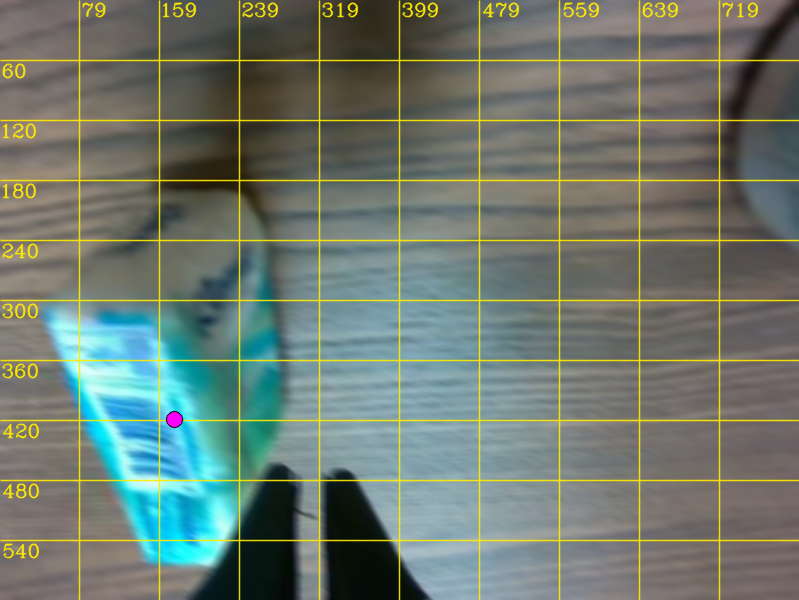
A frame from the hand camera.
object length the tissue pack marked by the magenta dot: 8 centimeters
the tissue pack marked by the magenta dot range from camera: 10 centimeters
